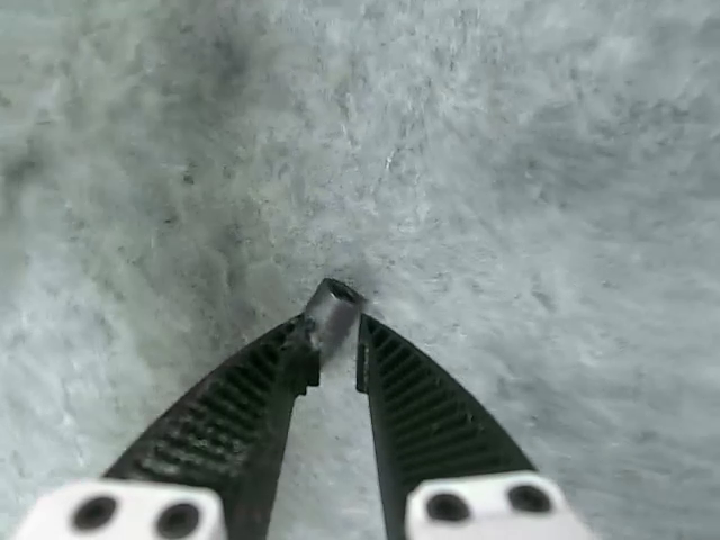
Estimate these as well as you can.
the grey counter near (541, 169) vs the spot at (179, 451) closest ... the spot at (179, 451)
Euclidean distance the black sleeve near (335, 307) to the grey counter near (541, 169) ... 8.5 cm
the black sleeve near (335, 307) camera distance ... 18.3 cm
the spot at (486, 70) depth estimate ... 17.0 cm
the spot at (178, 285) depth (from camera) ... 21.1 cm
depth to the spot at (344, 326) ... 18.9 cm
